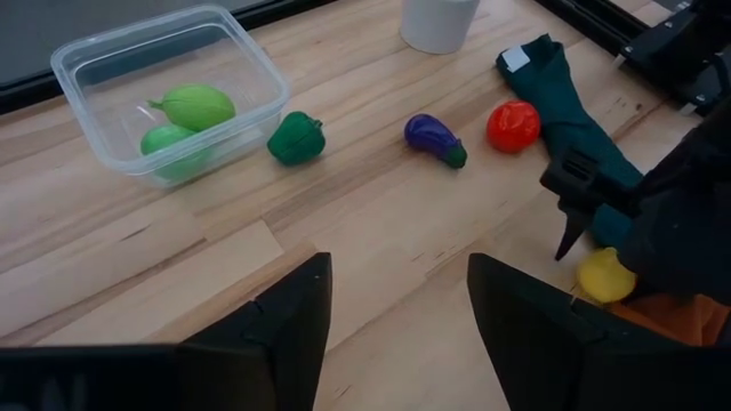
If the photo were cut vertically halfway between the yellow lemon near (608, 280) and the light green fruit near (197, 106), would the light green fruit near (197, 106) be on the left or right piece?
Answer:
left
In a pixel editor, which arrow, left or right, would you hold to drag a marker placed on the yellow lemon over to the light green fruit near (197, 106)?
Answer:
left
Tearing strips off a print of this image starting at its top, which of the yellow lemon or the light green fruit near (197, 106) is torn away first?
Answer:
the light green fruit
